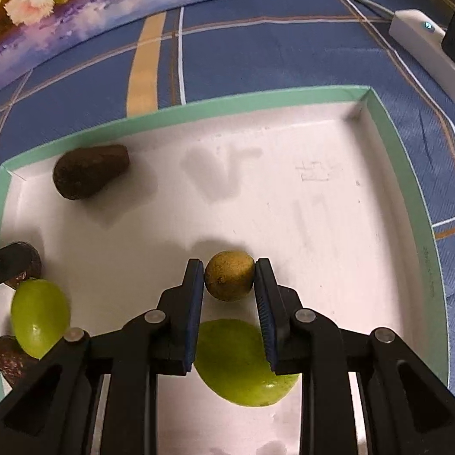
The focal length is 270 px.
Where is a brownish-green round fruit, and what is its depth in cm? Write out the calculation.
Position in the image: (230, 271)
Endpoints: (229, 250), (229, 301)
Apparent span = 301 - 250 = 51 px
True span ≈ 2.3 cm
Depth = focal length × true span / apparent span = 270 × 2.3 / 51 = 12.2 cm
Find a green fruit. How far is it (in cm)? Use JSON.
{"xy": [230, 362], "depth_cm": 9.0}
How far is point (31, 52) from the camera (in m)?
0.249
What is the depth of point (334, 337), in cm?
6.3
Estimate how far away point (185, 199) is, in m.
0.154
